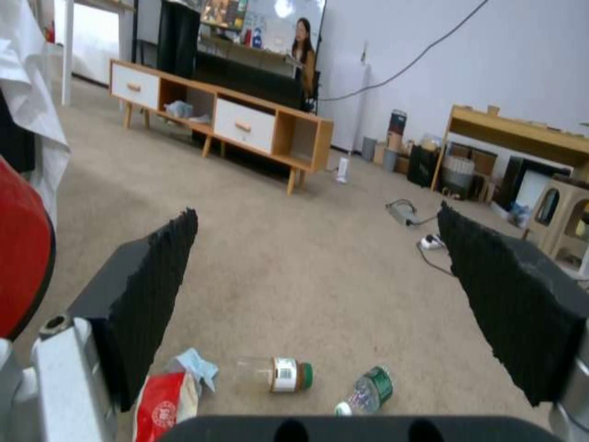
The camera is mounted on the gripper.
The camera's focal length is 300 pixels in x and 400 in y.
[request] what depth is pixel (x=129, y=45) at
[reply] about 12.1 ft
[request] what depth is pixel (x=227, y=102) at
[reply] about 6.5 ft
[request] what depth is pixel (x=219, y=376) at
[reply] about 2.0 ft
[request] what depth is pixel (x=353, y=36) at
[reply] about 14.3 ft
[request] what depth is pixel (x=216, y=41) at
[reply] about 11.3 ft
